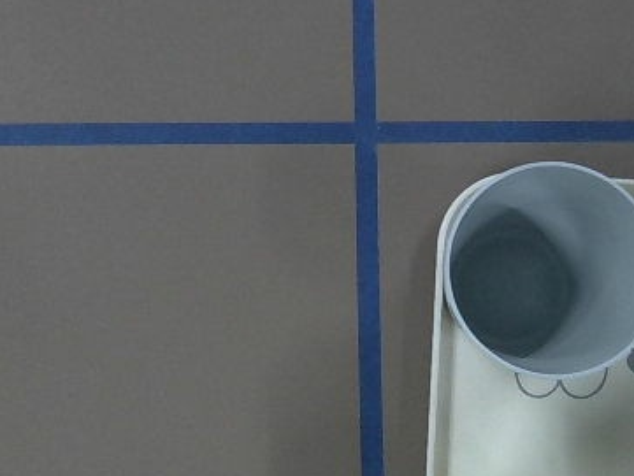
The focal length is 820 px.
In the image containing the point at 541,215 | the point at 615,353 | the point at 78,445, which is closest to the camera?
the point at 615,353

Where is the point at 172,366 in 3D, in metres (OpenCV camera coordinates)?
(-0.063, 0.057, 0.366)

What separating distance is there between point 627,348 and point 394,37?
185 mm

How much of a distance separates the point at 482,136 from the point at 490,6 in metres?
0.06

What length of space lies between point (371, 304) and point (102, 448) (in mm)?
133

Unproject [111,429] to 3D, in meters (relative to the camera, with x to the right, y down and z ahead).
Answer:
(-0.090, 0.084, 0.363)

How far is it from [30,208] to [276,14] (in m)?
0.14

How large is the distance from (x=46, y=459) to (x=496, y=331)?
205 millimetres

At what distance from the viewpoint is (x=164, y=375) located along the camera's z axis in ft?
1.20

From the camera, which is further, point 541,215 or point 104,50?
point 104,50

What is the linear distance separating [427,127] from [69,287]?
17.6cm

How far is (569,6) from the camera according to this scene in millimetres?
385

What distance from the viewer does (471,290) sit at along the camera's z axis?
361 mm

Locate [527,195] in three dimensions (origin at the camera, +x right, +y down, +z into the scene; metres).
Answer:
(0.084, -0.017, 0.322)

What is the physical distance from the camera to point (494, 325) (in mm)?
359

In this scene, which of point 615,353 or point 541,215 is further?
point 541,215

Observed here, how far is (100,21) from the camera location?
39.1 cm

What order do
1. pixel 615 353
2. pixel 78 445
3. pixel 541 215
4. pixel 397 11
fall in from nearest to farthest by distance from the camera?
pixel 615 353, pixel 541 215, pixel 78 445, pixel 397 11

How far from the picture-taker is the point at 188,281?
37.1 cm

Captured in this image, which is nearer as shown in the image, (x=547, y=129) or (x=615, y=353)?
(x=615, y=353)

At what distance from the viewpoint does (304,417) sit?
359 mm

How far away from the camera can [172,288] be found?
0.37m

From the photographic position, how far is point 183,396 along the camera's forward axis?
36.3 centimetres
